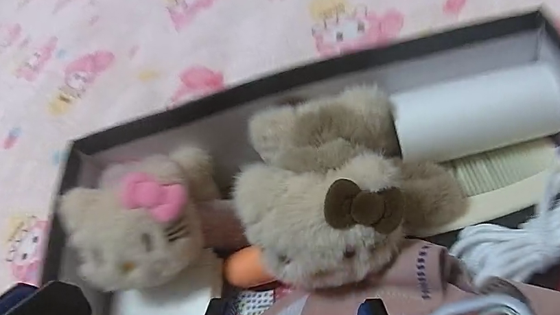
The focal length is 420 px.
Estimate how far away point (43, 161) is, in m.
0.393
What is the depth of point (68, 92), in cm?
43.3
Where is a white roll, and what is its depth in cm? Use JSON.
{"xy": [466, 116], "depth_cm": 20.2}
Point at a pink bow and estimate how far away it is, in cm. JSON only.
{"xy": [165, 200], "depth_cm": 19.0}
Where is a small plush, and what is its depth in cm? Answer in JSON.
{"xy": [134, 230], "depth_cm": 18.9}
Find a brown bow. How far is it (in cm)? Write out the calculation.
Pixel: (348, 206)
Edges: (325, 202), (403, 211)
Size in the image = √((403 - 325)² + (211 - 202)²) = 79 px
Real size ≈ 3.3 cm
Distance = focal length · real size / size in the image = 420 · 3.3 / 79 = 17.5 cm
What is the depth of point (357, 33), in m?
0.342
